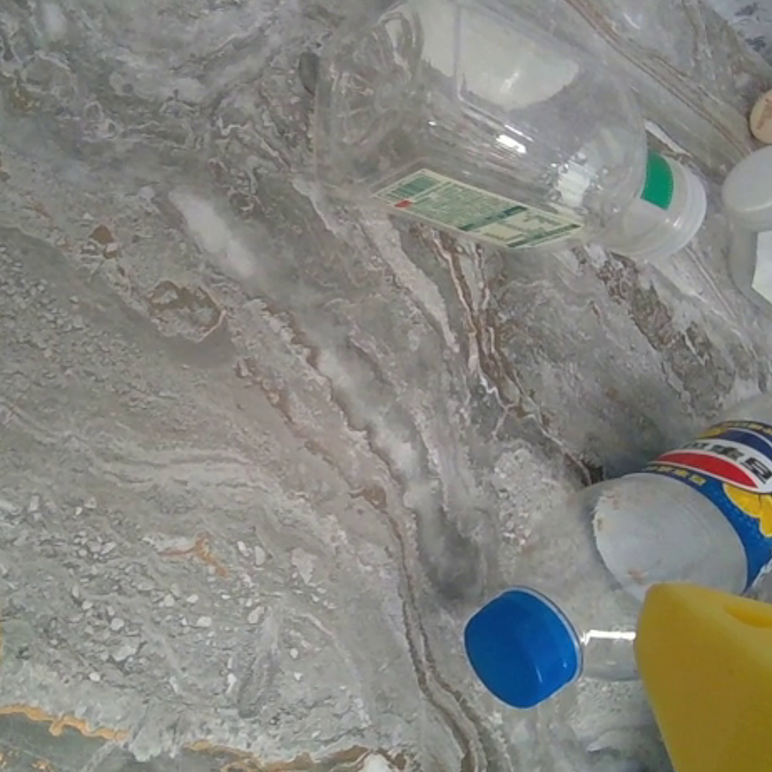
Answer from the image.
Q1. Lateral avoidance of the blue-labelled bottle at pixel 724,492: which direction should the gripper move?
A1. left

Q2. From the camera's view, compared with the blue-labelled bottle at pixel 724,492, is the blue-capped bottle at pixel 522,649 right or left?
A2. left

Q3. On which side of the white cap at pixel 771,184 do the gripper's jaws appear in the photo, left or right?
A3. left

Q4. Depth check: is the white cap at pixel 771,184 closer to or farther from the camera than the blue-capped bottle at pixel 522,649 is? Answer closer or farther.
A4. farther

